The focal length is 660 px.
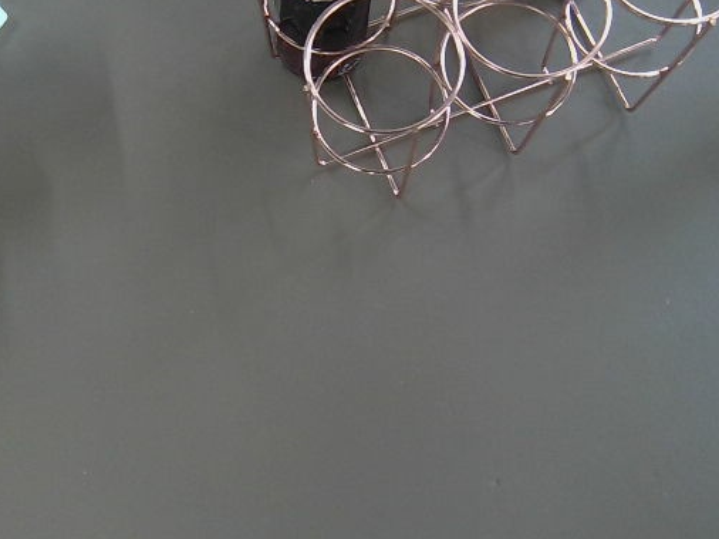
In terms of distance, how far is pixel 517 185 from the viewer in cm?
47.1

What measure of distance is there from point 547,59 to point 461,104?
0.247 ft

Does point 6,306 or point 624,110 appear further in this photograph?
point 624,110

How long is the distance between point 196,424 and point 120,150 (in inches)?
7.99

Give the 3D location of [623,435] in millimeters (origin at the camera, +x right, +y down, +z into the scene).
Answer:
(171, 108, 433)

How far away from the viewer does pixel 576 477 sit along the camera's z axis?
42.7cm

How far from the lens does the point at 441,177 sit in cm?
47.1

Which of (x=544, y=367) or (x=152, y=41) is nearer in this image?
(x=544, y=367)

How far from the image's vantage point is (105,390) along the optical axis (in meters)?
0.433

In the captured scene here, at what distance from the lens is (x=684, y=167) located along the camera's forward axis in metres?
0.475

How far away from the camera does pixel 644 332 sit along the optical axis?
0.449 meters

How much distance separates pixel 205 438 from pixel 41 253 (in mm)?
173

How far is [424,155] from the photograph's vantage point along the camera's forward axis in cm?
47.2

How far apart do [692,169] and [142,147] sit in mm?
389

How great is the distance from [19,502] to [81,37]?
1.092ft

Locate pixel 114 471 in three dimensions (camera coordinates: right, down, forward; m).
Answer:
(-0.160, 0.132, 0.422)

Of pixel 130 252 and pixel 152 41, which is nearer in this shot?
pixel 130 252

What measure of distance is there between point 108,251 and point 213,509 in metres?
0.190

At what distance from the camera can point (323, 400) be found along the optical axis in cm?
43.5

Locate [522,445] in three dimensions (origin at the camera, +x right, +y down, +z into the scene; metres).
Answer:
(0.106, 0.115, 0.431)

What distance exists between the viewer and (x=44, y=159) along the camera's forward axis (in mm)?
469
